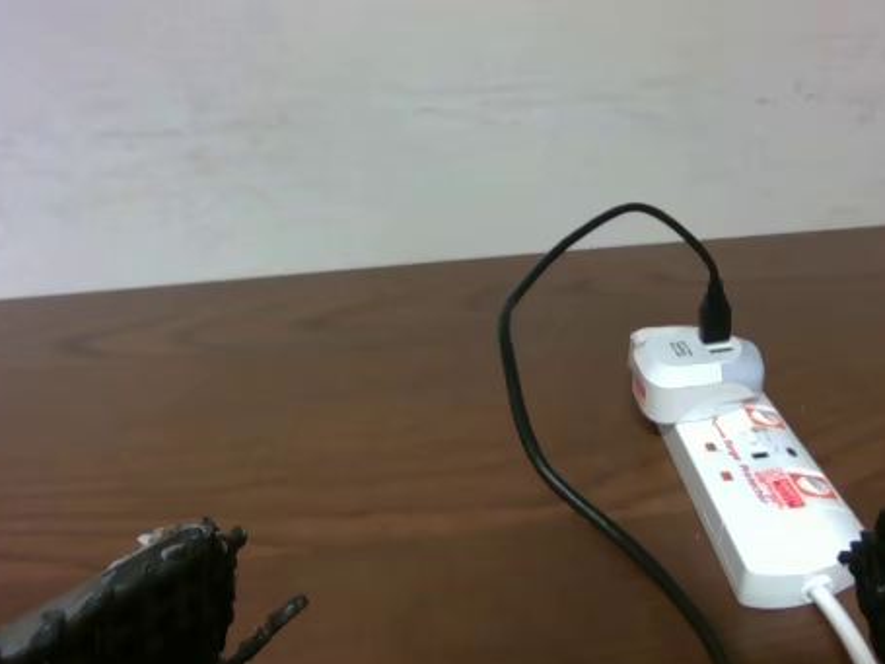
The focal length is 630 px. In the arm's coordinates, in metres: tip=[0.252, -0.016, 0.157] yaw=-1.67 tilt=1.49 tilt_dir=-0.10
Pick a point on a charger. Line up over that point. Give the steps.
Charger: at (675, 365)
Where the gripper would land: below the picture
Offset right in the picture ≈ 0.072 m
Offset up in the picture ≈ 0.231 m
Picture right, in the arm's axes = (cos(yaw), sin(yaw)) = (cos(-1.67), sin(-1.67)) = (-0.099, -0.995)
Picture up, in the arm's axes = (-sin(yaw), cos(yaw)) = (0.995, -0.099)
Move = offset right * picture right + offset up * picture up = 0.072 * (-0.099, -0.995) + 0.231 * (0.995, -0.099) = (0.223, -0.095) m
Target = tip + move = (0.252, -0.016) + (0.223, -0.095) = (0.475, -0.111) m
Length of the move = sqrt(0.223^2 + (-0.095)^2) = 0.242 m
Lined up already (within 0.02 m)? 0.242 >= 0.02, so no
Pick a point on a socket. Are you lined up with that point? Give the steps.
Socket: at (761, 485)
Where the gripper would land: below the picture
Offset right in the picture ≈ 0.104 m
Offset up in the picture ≈ 0.171 m
Picture right, in the arm's axes = (cos(yaw), sin(yaw)) = (cos(-1.67), sin(-1.67)) = (-0.099, -0.995)
Picture up, in the arm's axes = (-sin(yaw), cos(yaw)) = (0.995, -0.099)
Move = offset right * picture right + offset up * picture up = 0.104 * (-0.099, -0.995) + 0.171 * (0.995, -0.099) = (0.160, -0.120) m
Target = tip + move = (0.252, -0.016) + (0.160, -0.120) = (0.412, -0.136) m
Length of the move = sqrt(0.160^2 + (-0.120)^2) = 0.200 m
Lined up (within 0.02 m)? 0.200 >= 0.02, so no
